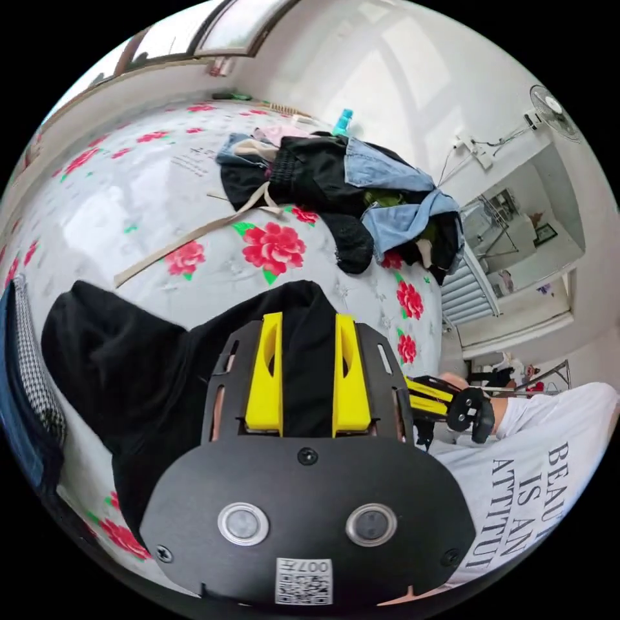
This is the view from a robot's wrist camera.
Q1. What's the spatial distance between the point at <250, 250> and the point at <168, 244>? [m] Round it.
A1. 0.22

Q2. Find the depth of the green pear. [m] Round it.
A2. No green pear in this image.

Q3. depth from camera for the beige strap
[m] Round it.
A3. 0.38

